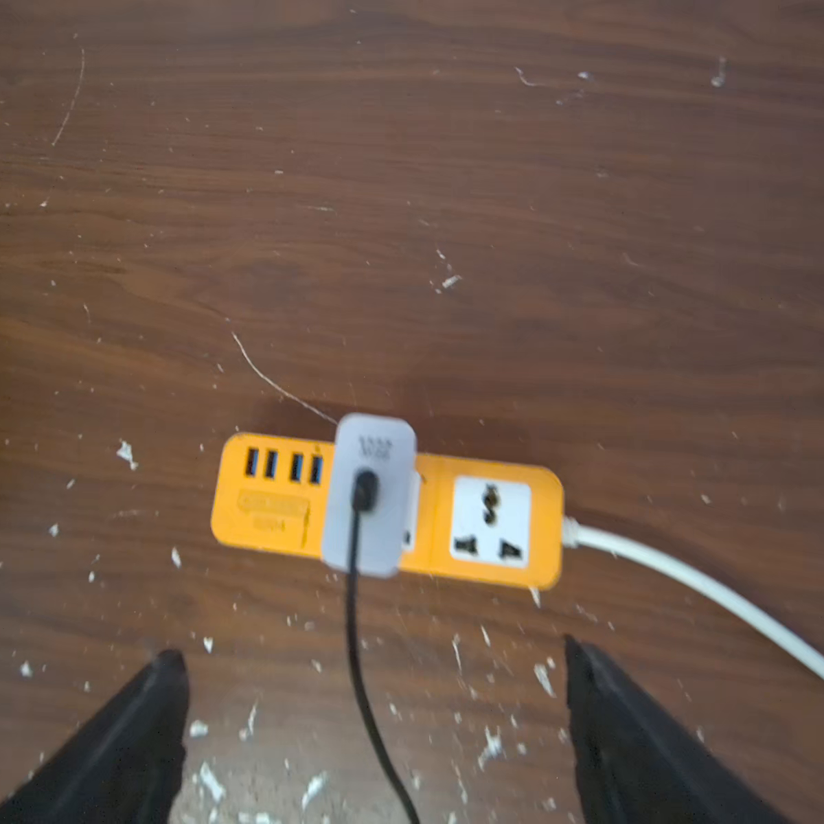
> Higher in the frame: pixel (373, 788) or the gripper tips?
the gripper tips
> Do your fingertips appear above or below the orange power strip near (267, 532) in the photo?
below
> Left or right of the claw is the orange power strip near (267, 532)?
left
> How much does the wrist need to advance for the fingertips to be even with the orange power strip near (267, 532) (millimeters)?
107
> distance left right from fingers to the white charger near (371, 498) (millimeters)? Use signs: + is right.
-3
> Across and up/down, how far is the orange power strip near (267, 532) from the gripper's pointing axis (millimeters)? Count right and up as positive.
-50, -54
